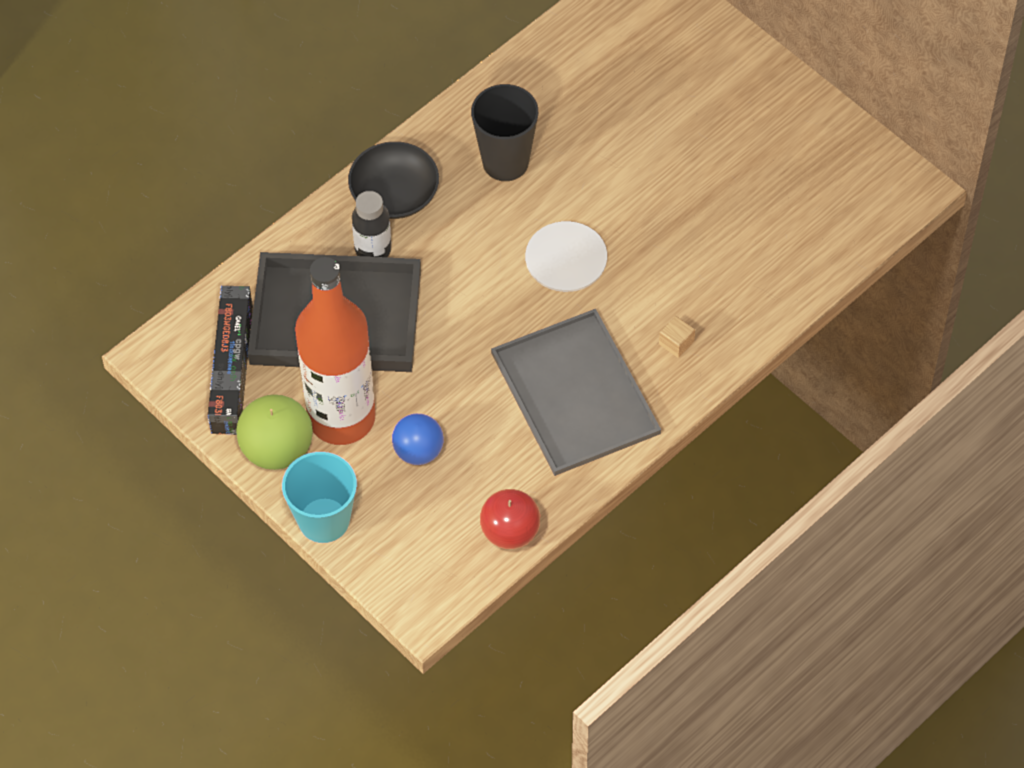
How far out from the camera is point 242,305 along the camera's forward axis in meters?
3.348

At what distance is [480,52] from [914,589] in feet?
4.509

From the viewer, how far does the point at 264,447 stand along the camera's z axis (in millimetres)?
3234

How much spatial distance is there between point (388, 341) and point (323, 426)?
0.486 ft

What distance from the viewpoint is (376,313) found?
338.9 cm

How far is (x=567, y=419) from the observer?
10.881 feet

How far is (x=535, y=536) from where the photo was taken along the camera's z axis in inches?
127.81

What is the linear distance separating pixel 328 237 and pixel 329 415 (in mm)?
282

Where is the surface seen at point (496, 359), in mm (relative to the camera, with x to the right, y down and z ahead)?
(-17, -27, 3349)

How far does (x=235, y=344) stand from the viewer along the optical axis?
10.901 ft

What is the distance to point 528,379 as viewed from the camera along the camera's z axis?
3343 millimetres

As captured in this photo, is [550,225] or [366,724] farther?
[366,724]

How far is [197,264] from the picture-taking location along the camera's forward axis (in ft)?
14.037

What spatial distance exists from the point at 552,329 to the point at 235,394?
14.44 inches

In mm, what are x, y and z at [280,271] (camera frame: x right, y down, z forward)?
(-265, -129, 3419)

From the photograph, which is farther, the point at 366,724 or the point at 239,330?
the point at 366,724

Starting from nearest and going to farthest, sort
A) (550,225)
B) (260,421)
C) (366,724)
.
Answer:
(260,421) < (550,225) < (366,724)
